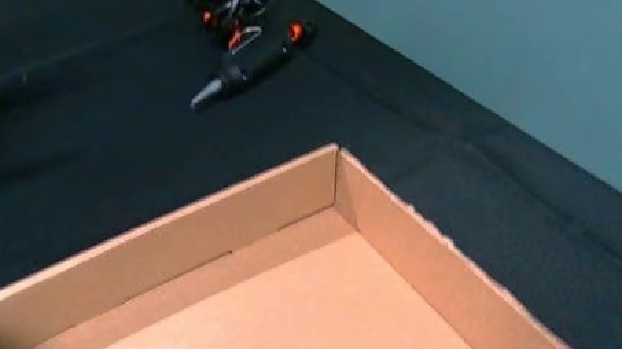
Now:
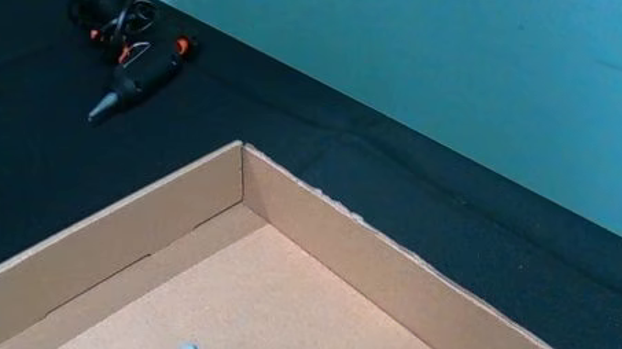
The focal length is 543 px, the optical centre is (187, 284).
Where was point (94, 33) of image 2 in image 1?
[207, 16]
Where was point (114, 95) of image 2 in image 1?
[219, 82]
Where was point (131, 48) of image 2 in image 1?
[242, 33]
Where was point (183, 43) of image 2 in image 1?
[297, 29]
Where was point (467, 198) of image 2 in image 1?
[588, 226]
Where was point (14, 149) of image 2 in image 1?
[117, 131]
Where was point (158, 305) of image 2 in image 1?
[232, 305]
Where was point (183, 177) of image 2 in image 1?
[271, 180]
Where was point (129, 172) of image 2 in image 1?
[223, 164]
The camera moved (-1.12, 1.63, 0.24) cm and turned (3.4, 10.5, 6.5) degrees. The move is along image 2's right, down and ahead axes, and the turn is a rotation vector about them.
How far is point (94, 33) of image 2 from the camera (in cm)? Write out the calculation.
Same point in image 1: (207, 16)
Lens distortion: small
Corrected for the turn = (207, 16) rotated by (-3.4, -10.5, -6.5) degrees = (79, 56)
Shift in y = 56 − 33 = 23 px
Pixels from centre = 56 − 284 = -228 px
Depth = (focal length × move down − pixels from centre × move ahead) ÷ shift = (543 × 1.63 − (-228) × 0.24) ÷ 23 = (885.09 − (-54.72)) ÷ 23 = 939.81 ÷ 23 = 40.9 cm
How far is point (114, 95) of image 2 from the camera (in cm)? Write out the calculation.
Same point in image 1: (219, 82)
Lens distortion: small
Corrected for the turn = (219, 82) rotated by (-3.4, -10.5, -6.5) degrees = (99, 120)
Shift in y = 120 − 95 = 25 px
Pixels from centre = 120 − 284 = -164 px
Depth = (focal length × move down − pixels from centre × move ahead) ÷ shift = (543 × 1.63 − (-164) × 0.24) ÷ 25 = (885.09 − (-39.36)) ÷ 25 = 924.45 ÷ 25 = 37.0 cm
